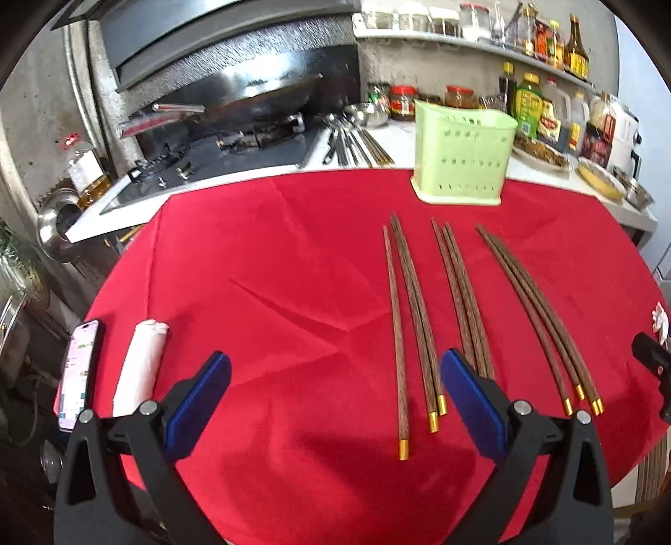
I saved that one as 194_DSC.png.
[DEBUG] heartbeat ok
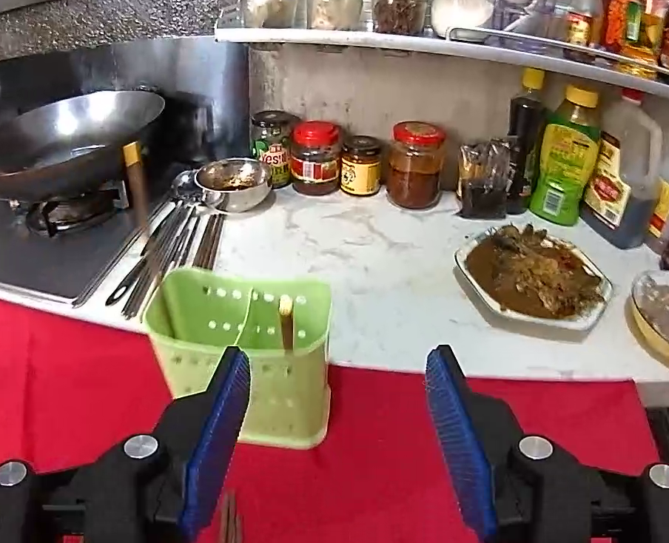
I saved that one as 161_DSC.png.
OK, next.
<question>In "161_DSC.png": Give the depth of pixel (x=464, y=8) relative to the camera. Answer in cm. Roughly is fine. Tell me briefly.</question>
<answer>53cm.</answer>
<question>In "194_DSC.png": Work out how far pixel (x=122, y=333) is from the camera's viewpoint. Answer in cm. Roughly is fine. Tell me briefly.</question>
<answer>24cm from the camera.</answer>
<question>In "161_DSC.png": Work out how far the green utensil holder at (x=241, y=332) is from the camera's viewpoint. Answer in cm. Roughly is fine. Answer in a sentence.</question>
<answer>It's about 40cm away.</answer>
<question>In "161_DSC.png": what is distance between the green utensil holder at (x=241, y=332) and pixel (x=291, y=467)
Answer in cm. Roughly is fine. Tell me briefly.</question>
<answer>About 13cm apart.</answer>
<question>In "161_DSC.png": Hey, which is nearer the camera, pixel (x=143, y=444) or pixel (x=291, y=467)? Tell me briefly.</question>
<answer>Going with pixel (x=143, y=444).</answer>
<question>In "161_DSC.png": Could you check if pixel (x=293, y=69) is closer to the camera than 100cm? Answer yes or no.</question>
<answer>Yes</answer>
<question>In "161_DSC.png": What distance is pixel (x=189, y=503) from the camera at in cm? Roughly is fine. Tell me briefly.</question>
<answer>About 7cm from the camera.</answer>
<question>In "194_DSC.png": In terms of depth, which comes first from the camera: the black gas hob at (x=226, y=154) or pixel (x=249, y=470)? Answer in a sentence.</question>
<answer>Pixel (x=249, y=470) is closer to the camera.</answer>
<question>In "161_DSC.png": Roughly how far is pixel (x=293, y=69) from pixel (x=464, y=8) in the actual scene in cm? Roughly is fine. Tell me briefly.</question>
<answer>Looks like 31cm.</answer>
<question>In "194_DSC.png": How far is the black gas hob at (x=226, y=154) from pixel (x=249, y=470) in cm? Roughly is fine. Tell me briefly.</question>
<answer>Estimated: 67cm.</answer>
